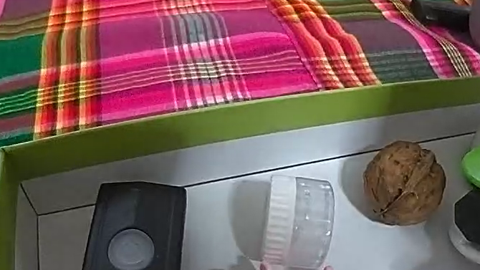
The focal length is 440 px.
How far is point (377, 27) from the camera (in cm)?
23.9
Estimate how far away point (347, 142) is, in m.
0.162
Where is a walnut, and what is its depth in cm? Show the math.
Position in the image: (402, 177)
Edge pixels: (404, 142), (404, 224)
Size in pixels = 224 - 142 = 82 px
Physical size ~ 2.8 cm
Depth = focal length * physical size / size in pixels = 440 * 2.8 / 82 = 15.0 cm
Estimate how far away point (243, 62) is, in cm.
20.2
